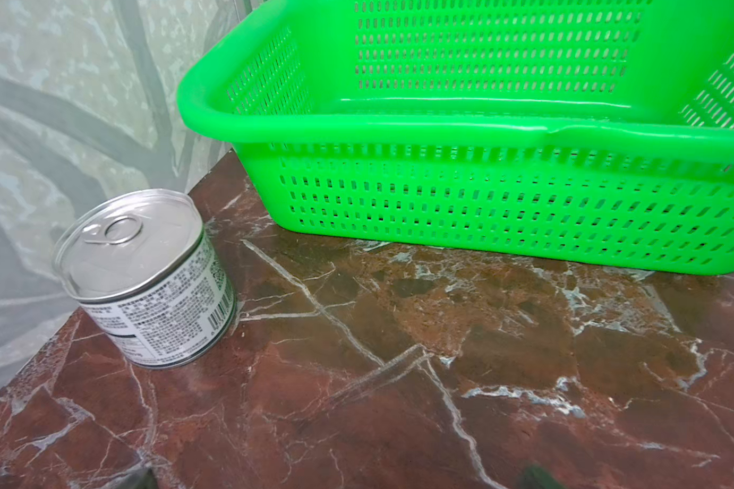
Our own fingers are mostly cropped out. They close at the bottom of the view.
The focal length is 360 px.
Where is the green basket at (701, 148) left-right relative to the gripper fingers, and how far?

13.5 cm right.

Could you estimate how far the tin can at (134, 262) is from the fingertips of the gripper?

14.0 cm.

Would moving the gripper 20 cm in its pointing direction leave it still before the green basket at (701, 148)? (yes/no)

No.

Tell me whether the hand should shift up or down, as the wrist camera sees it, to point at the green basket at (701, 148).

Up.

